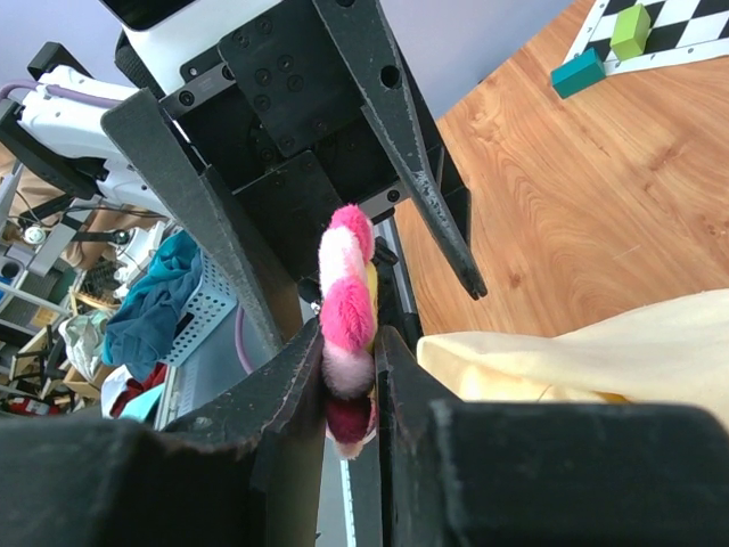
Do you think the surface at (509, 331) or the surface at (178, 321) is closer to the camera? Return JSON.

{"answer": "surface at (509, 331)"}

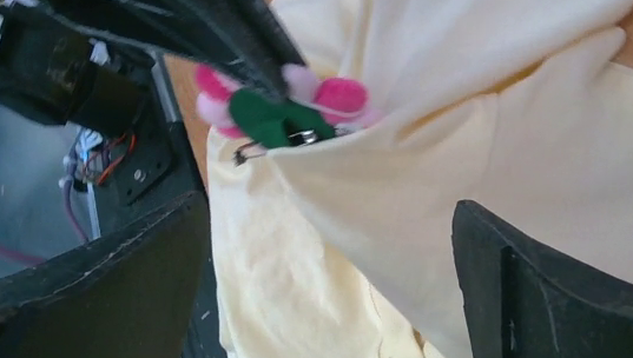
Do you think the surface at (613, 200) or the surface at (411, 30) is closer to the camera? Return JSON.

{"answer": "surface at (613, 200)"}

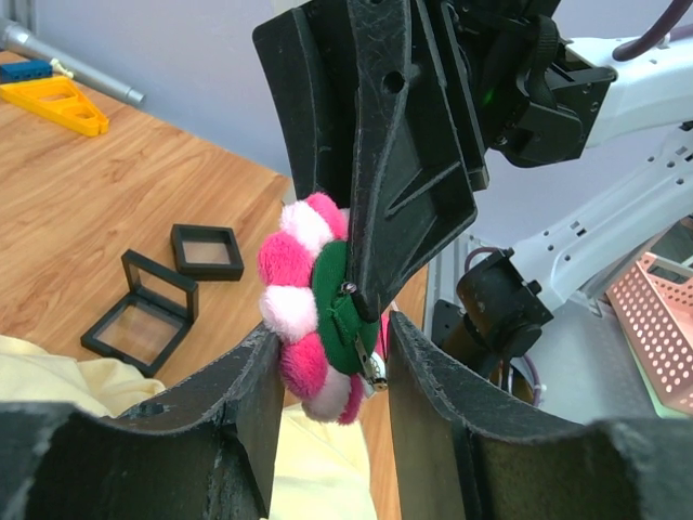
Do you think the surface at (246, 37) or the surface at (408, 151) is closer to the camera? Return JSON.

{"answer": "surface at (408, 151)"}

